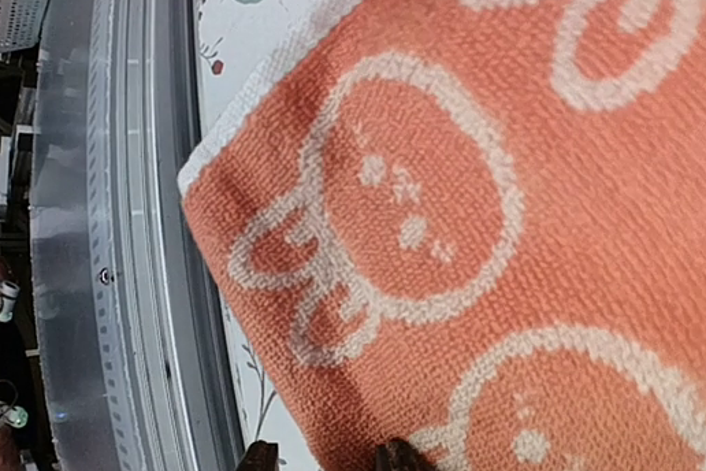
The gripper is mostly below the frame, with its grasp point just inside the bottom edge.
Which side would I find the cloth seen at (472, 203) on relative to my fingers, left or right?
Right.
How far forward is the cloth seen at (472, 203), measured from the fingertips along where the gripper points? A rough figure will do.
5 mm.
Looking through the gripper camera, what's the vertical distance between the gripper's aim line and the cloth seen at (472, 203)? A rough figure will do.
58 mm up.
